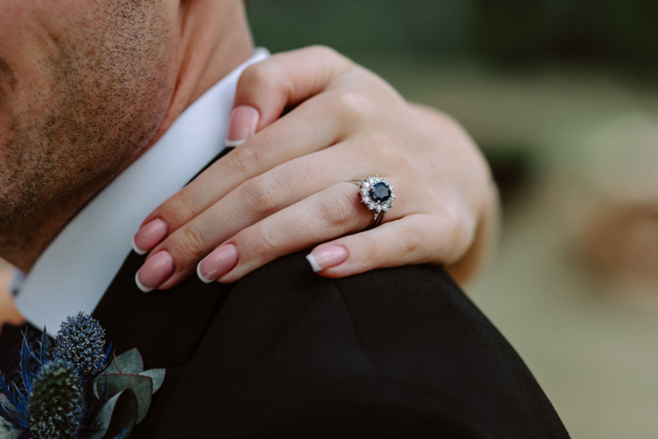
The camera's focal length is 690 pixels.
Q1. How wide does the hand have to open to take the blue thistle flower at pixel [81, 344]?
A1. 1.7cm

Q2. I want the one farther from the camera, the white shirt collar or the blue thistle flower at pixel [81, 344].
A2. the white shirt collar

